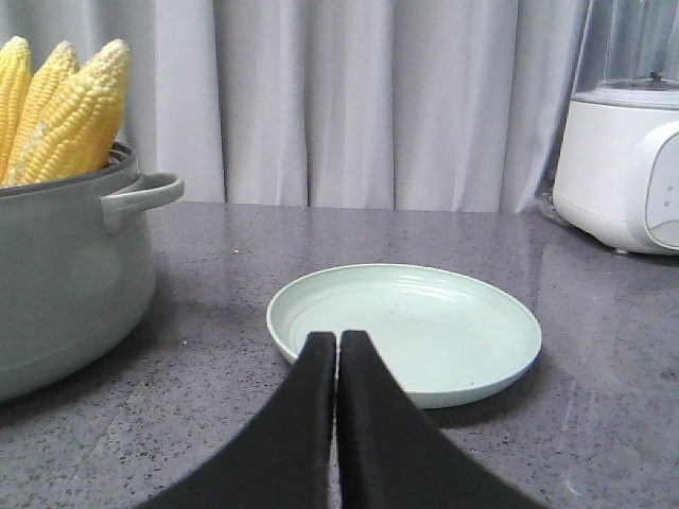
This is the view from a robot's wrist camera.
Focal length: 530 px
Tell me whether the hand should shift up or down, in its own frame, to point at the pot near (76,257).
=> down
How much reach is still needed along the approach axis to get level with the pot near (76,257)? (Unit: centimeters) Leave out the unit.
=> 18.7
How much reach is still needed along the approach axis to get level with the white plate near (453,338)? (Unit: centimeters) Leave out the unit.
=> 24.3
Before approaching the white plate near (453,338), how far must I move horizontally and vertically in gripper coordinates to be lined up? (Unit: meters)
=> 0.088 to the right / 0.144 down
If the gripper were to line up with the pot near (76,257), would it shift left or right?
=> left
